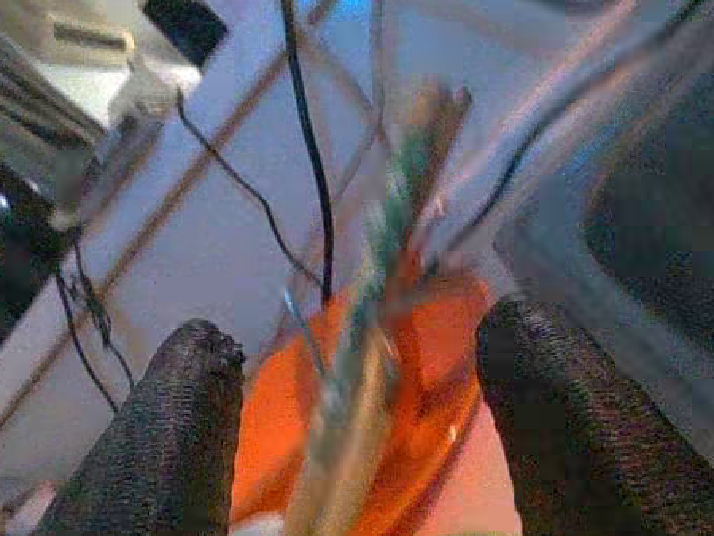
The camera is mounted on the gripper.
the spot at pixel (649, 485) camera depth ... 6.4 centimeters
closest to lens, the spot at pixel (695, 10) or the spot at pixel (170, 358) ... The spot at pixel (170, 358)
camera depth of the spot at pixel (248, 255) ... 51.3 centimeters
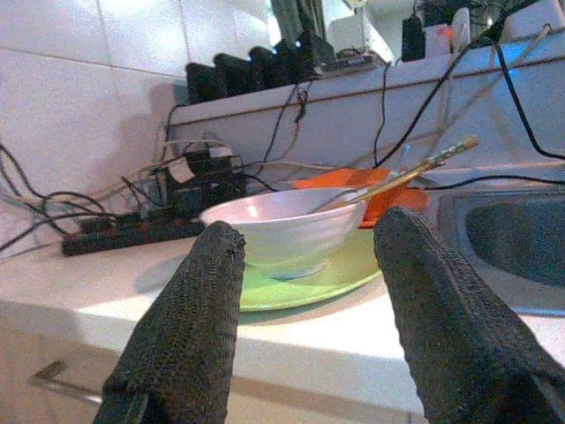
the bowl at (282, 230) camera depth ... 28.7 centimeters
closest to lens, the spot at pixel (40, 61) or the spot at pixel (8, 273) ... The spot at pixel (8, 273)
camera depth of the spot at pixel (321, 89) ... 69.6 centimeters
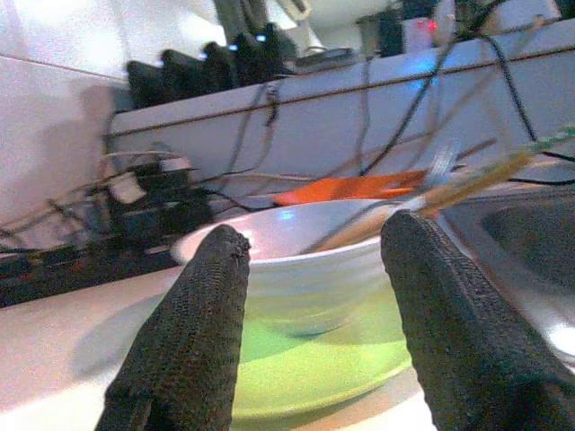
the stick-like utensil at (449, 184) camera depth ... 22.4 centimeters
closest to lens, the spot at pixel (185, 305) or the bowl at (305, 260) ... The spot at pixel (185, 305)
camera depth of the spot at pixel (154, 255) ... 45.7 centimeters
